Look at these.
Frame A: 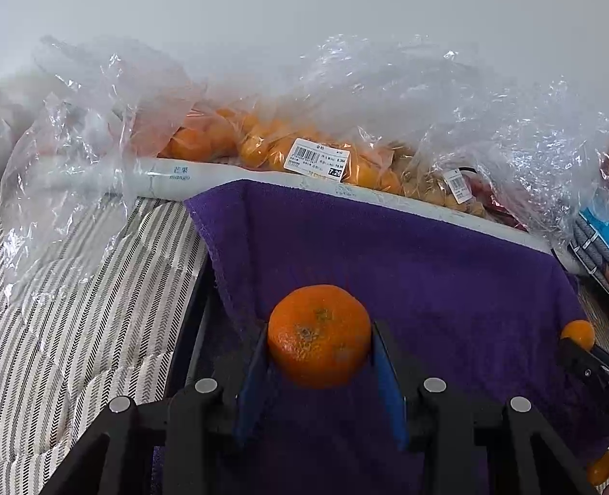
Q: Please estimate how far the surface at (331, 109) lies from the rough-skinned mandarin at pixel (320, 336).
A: 27 cm
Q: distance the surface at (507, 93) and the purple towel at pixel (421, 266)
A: 25 cm
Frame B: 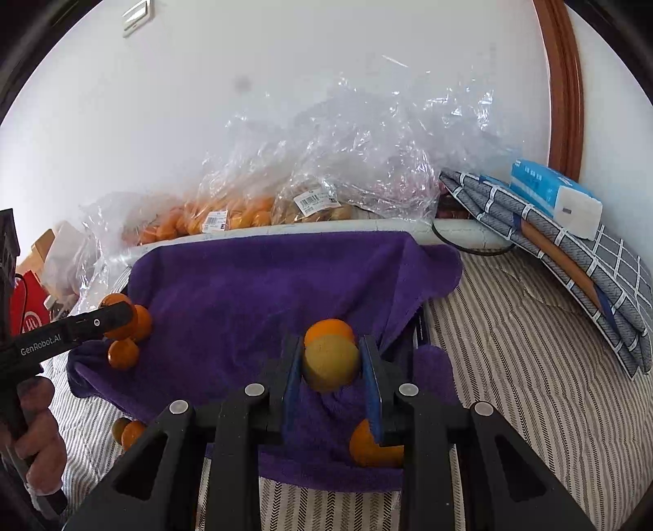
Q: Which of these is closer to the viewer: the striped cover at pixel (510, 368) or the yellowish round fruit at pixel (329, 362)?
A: The yellowish round fruit
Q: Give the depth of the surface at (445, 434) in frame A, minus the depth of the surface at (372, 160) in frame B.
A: -23 cm
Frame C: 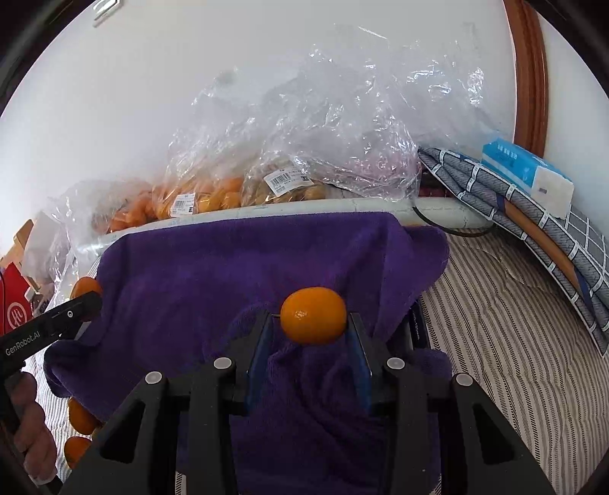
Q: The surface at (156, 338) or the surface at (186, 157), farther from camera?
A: The surface at (186, 157)
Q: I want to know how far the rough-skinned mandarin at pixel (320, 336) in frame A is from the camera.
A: 10 cm
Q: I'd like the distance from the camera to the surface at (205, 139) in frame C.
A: 31 cm
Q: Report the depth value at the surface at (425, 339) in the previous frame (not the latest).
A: 15 cm
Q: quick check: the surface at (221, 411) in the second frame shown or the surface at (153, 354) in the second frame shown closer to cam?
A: The surface at (221, 411) in the second frame shown
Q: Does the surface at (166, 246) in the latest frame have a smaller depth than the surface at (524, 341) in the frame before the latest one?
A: Nope
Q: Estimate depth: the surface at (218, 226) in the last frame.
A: 22 cm
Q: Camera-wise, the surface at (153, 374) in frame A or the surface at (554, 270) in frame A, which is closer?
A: The surface at (153, 374) in frame A
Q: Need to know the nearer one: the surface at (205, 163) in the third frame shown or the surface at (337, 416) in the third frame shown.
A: The surface at (337, 416) in the third frame shown
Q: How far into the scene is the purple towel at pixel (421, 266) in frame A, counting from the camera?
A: 22 cm
